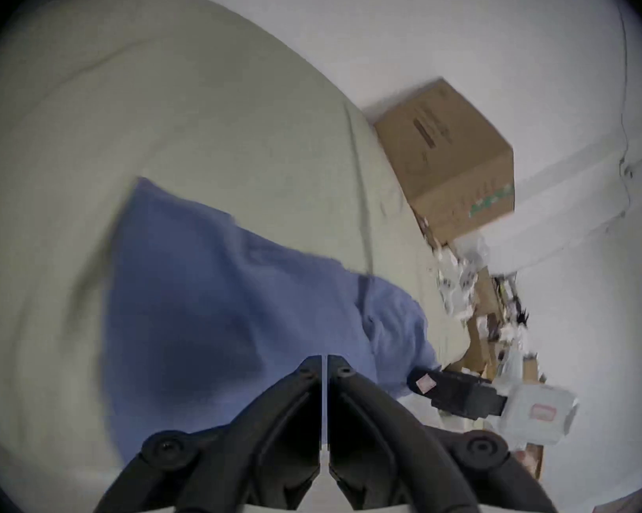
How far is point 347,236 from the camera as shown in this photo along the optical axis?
32.2 cm

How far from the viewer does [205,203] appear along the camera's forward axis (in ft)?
0.546

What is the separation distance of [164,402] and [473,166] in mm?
983

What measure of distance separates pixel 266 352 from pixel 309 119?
0.438 meters

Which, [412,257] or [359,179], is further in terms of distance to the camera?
[412,257]

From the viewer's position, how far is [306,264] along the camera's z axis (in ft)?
0.712

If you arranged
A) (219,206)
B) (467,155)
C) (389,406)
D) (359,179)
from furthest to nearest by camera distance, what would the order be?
(467,155) → (359,179) → (219,206) → (389,406)

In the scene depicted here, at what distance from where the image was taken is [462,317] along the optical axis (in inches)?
33.31

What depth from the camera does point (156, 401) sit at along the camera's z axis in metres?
0.085

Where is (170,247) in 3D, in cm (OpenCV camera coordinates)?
(-10.0, -0.7, 12.9)

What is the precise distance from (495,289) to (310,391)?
2.183m

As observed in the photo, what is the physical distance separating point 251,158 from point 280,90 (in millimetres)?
269

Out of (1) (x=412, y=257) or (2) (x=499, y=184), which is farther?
(2) (x=499, y=184)

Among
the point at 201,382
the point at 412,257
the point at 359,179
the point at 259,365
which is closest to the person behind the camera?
the point at 201,382

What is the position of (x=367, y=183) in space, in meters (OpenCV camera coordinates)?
(0.109, -0.171, 0.502)

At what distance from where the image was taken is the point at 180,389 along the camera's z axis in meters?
0.098

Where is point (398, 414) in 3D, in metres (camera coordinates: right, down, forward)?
(0.025, 0.050, 0.057)

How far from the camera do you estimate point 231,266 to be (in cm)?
15.7

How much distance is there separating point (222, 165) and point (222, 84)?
0.174 m

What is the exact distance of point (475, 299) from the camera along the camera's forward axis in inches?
55.79

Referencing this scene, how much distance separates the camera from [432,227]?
1020 millimetres

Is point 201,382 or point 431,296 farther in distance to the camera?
point 431,296

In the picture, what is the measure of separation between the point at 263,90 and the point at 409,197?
70.0 centimetres
